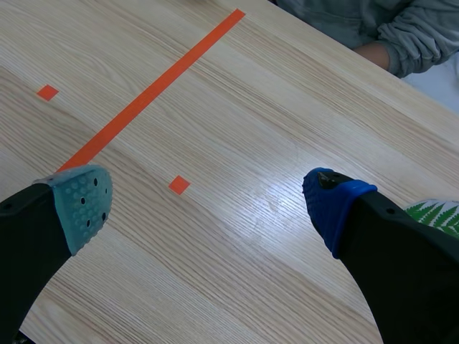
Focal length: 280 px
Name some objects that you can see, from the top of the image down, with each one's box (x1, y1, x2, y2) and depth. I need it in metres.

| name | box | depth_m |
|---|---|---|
| orange tape strip | [58, 9, 245, 171] | 0.354 |
| orange tape square | [37, 85, 59, 101] | 0.371 |
| orange tape square | [169, 176, 190, 195] | 0.353 |
| white green leaf-patterned object | [405, 199, 459, 239] | 0.308 |

